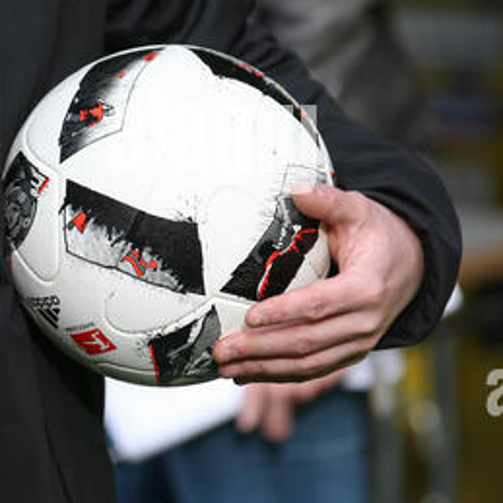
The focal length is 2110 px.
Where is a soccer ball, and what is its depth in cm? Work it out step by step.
Position in the image: (160, 208)
Edges: (67, 352), (253, 68)
Size in pixels = √((253 - 67)² + (352 - 68)²) = 339 px
Physical size ≈ 22.2 cm
Distance = focal length · physical size / size in pixels = 2110 · 22.2 / 339 = 138.2 cm
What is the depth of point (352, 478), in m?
2.075
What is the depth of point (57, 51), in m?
1.421
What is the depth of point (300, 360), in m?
1.395
